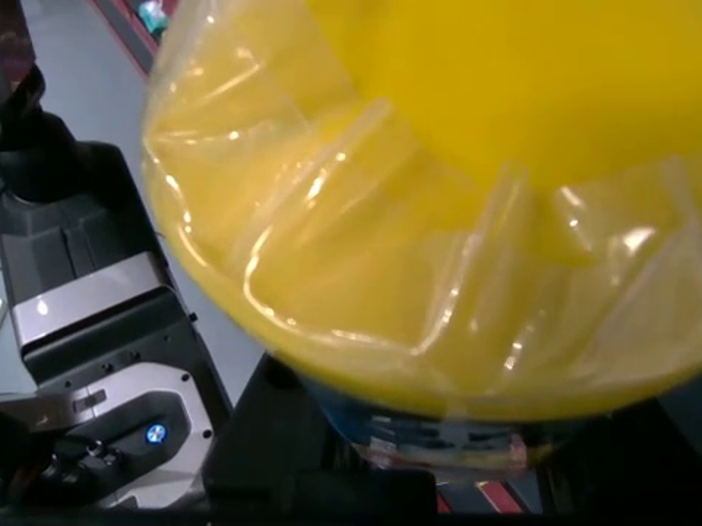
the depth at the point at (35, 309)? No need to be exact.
52 cm
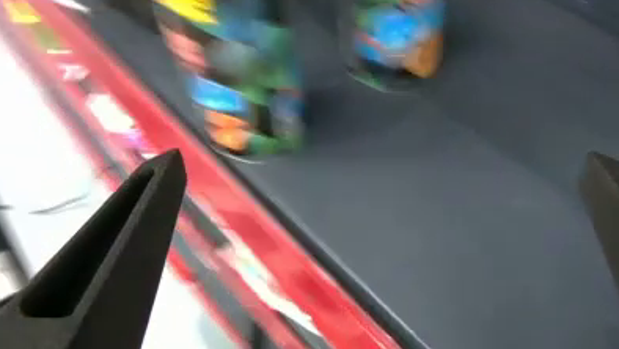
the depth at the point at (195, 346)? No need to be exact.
118 cm
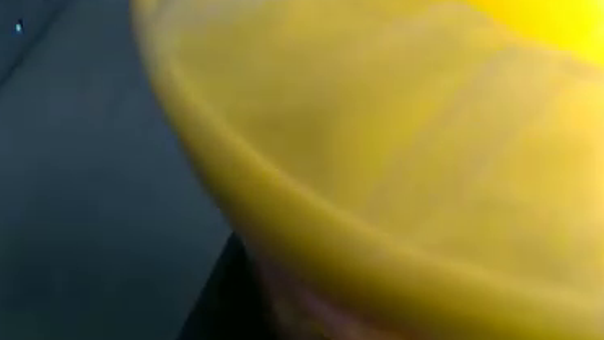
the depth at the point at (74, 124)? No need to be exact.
29 cm
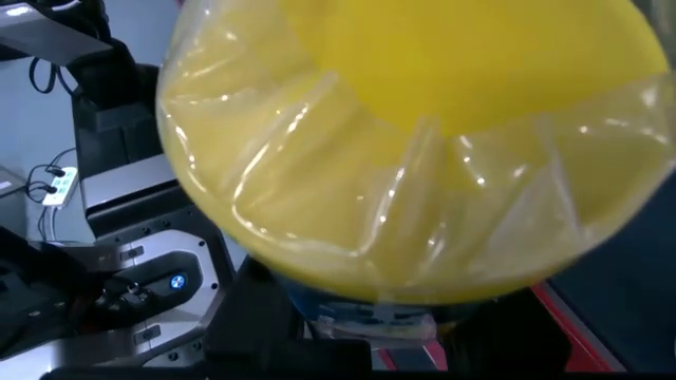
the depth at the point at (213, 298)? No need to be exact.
41 cm
